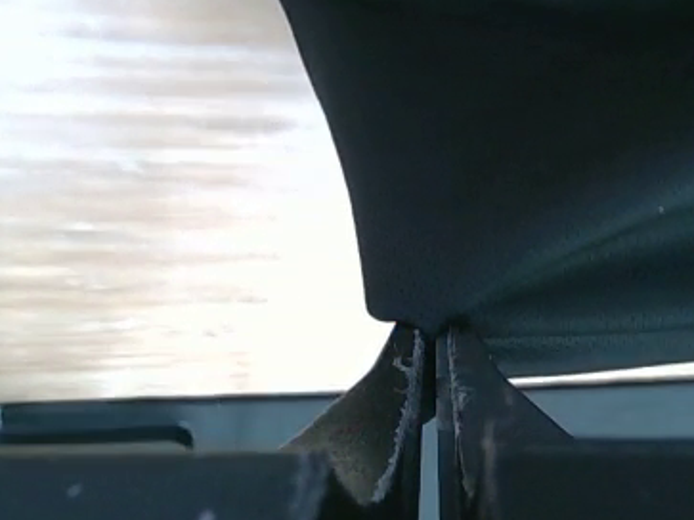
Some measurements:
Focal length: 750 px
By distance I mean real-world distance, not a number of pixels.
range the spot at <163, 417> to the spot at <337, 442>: 24.4 cm
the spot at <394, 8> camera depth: 24.5 cm
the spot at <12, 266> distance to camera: 27.6 cm
